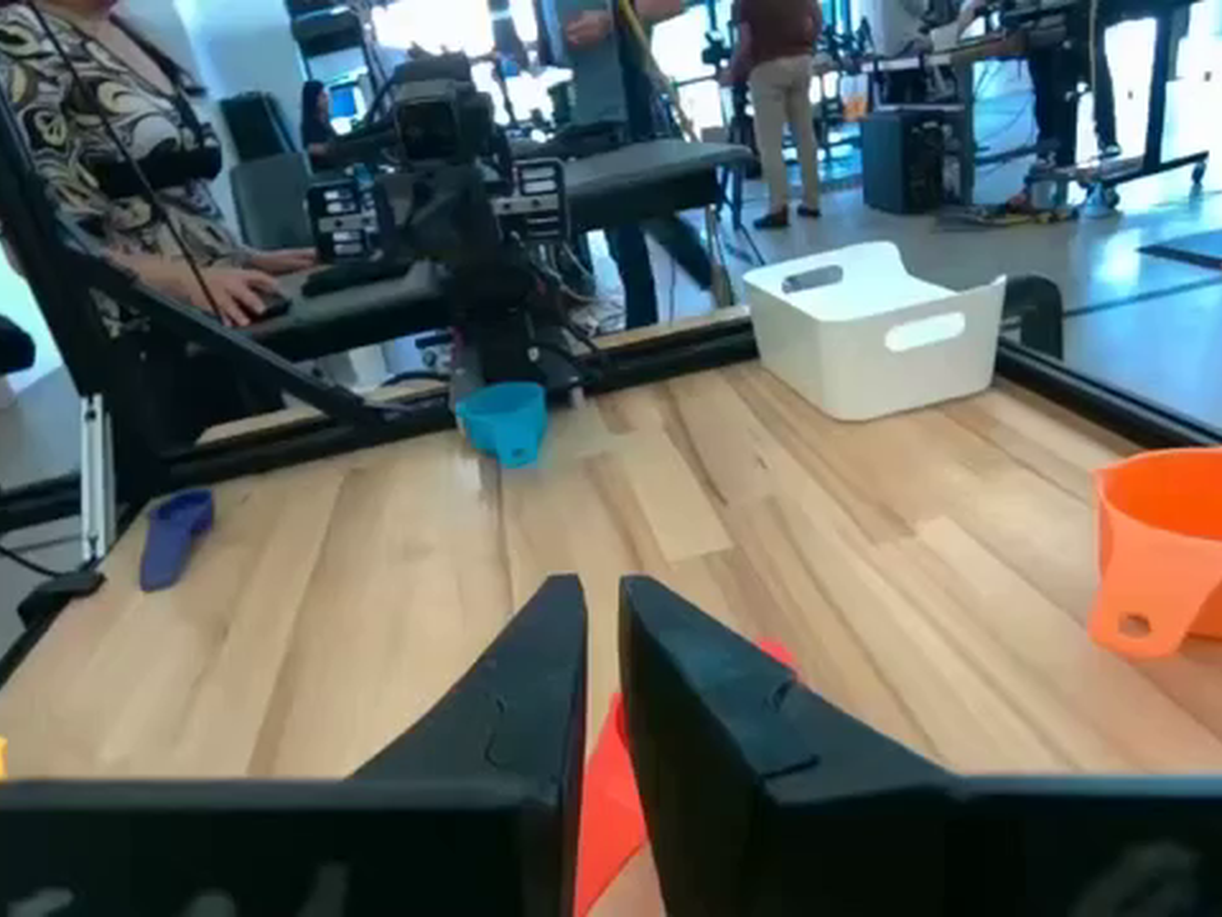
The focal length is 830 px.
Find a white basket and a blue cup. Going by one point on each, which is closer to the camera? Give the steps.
White basket: at (874, 340), depth ≈ 57.2 cm
Blue cup: at (518, 431), depth ≈ 64.5 cm
Depths: 57.2 < 64.5
Closer: white basket
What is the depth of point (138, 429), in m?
0.757
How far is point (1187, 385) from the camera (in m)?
2.314
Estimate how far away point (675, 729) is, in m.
0.082
